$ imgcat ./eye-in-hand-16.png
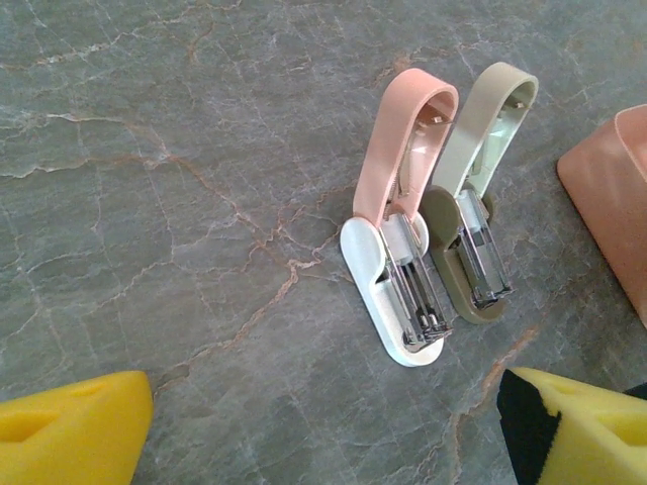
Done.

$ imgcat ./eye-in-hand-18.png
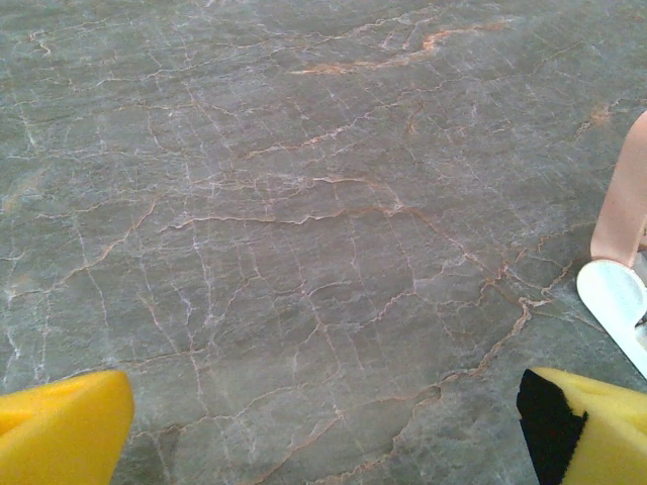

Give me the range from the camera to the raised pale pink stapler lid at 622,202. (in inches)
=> 5.6 inches
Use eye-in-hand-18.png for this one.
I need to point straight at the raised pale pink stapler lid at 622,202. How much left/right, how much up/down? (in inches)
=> 4.2 inches to the right, 0.9 inches up
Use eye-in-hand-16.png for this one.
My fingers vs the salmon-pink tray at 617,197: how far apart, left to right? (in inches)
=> 6.9 inches to the right
